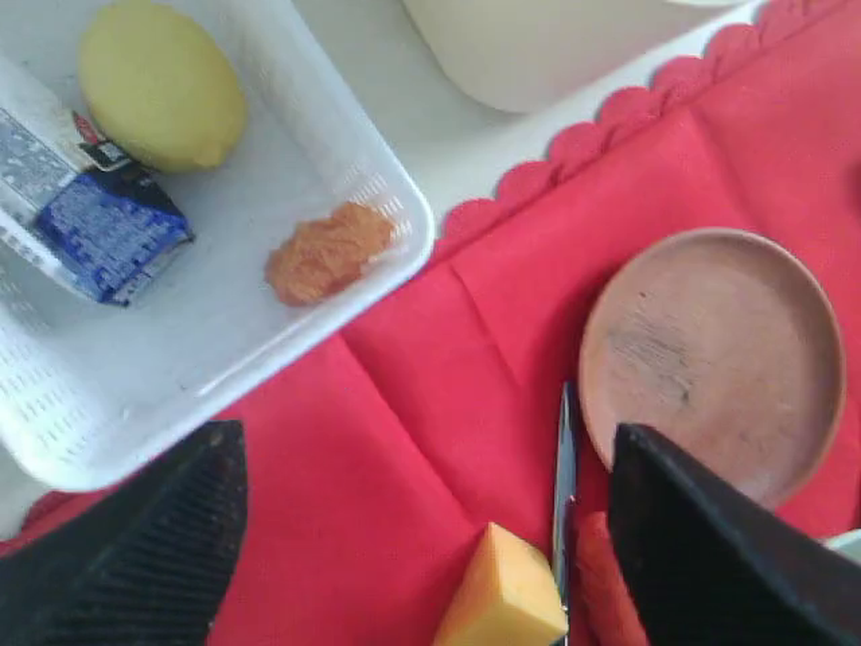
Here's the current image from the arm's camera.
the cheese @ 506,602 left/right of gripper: right
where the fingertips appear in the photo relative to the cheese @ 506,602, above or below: above
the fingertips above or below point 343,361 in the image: below
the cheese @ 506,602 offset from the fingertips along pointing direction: 10.9 cm
